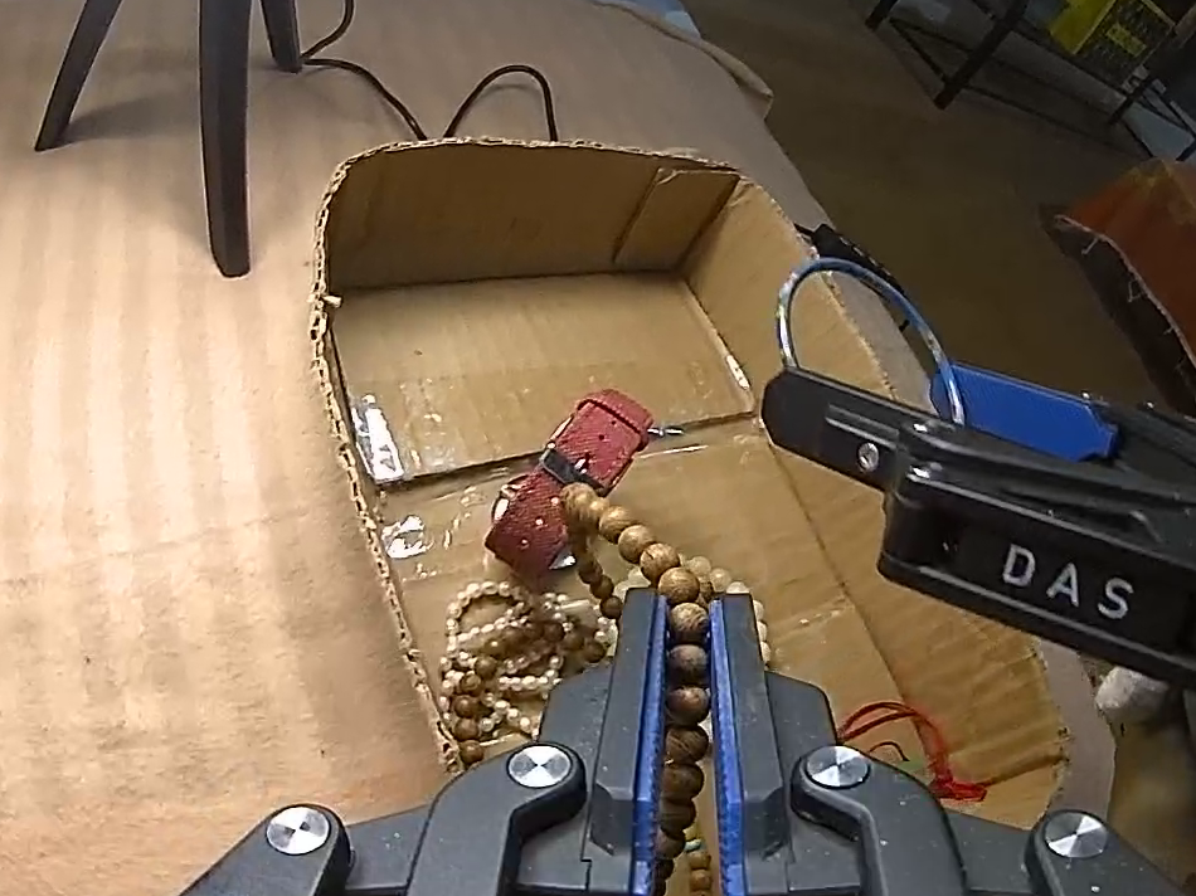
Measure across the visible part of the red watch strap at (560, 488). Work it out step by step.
True size ≈ 5.6 cm
Opposite edges: (504, 561), (630, 399)
Size in pixels = √((630 − 504)² + (561 − 399)²) = 205 px
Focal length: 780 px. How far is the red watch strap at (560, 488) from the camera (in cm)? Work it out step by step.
Distance = focal length × true size ÷ size in pixels = 780 × 5.6 ÷ 205 = 21.3 cm
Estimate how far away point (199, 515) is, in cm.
19.8
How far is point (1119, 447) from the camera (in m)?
0.190
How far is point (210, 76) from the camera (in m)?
0.210
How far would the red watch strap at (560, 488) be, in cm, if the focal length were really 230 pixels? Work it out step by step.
Distance = focal length × true size ÷ size in pixels = 230 × 5.6 ÷ 205 = 6.3 cm
